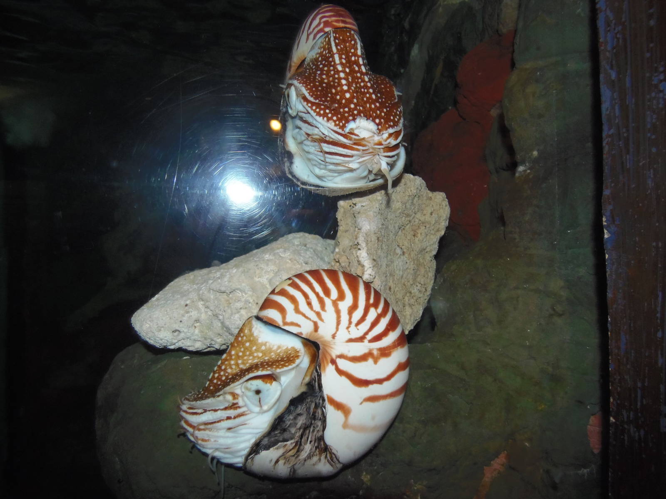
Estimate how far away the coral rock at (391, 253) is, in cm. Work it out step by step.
Edge pixels: (407, 173), (407, 333)
Actual span ≈ 18.9 cm
Span in the image = 333 − 173 = 160 px
Focal length ≈ 460 px
Distance = focal length × actual span / span in the image = 460 × 18.9 / 160 = 54.3 cm
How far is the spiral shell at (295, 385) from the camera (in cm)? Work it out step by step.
Edge pixels: (369, 283), (223, 463)
Actual span ≈ 21.1 cm
Span in the image = √((369 − 223)² + (463 − 283)²) = 232 px
Distance = focal length × actual span / span in the image = 460 × 21.1 / 232 = 41.8 cm
